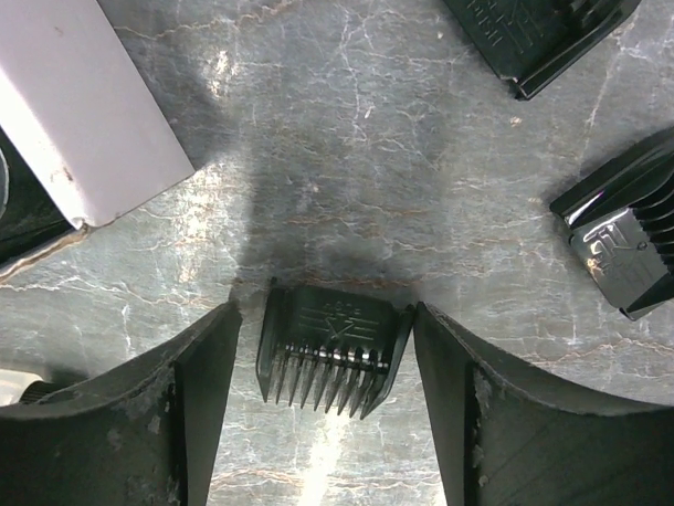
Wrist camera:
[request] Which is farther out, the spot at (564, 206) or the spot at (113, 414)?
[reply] spot at (564, 206)
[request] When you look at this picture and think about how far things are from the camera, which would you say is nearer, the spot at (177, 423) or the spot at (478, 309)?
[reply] spot at (177, 423)
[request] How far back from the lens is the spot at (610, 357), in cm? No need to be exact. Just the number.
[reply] 16
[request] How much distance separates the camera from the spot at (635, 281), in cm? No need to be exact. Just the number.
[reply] 14
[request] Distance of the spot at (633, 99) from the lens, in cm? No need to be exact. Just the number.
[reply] 13
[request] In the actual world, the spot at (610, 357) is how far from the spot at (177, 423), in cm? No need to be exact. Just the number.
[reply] 15
